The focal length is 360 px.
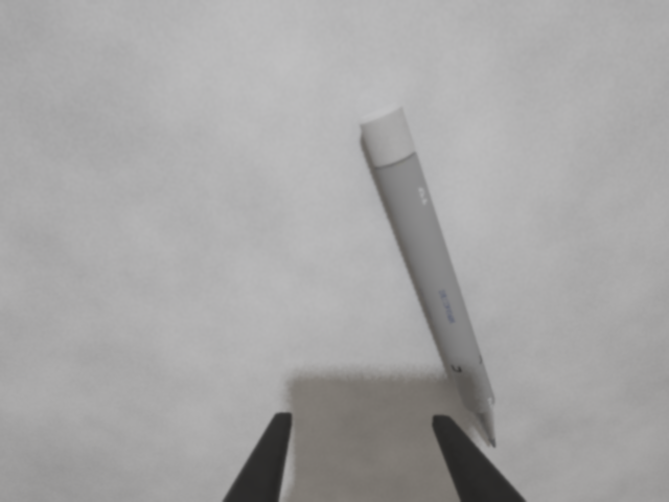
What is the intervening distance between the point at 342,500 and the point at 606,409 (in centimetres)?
11.7

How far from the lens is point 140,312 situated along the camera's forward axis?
0.12 m

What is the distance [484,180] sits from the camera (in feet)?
0.34

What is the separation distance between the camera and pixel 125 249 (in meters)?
0.11

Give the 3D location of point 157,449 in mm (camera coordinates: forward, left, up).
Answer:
(140, 70, -78)

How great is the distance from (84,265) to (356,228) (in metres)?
0.08

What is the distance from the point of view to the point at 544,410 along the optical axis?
14.2 cm

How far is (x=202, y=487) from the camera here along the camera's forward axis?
0.15m

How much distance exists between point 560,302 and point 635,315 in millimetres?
29

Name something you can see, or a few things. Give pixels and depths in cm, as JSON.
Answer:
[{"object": "marker", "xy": [429, 256], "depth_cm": 10.1}]

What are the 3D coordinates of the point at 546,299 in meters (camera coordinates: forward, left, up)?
(0.122, -0.072, -0.017)

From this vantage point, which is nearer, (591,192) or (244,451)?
(591,192)

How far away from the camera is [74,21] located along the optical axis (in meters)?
0.09

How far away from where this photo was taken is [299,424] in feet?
0.46

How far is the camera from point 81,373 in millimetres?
124

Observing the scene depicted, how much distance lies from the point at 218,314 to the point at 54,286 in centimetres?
5.0

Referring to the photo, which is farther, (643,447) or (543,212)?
(643,447)

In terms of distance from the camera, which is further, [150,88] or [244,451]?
[244,451]
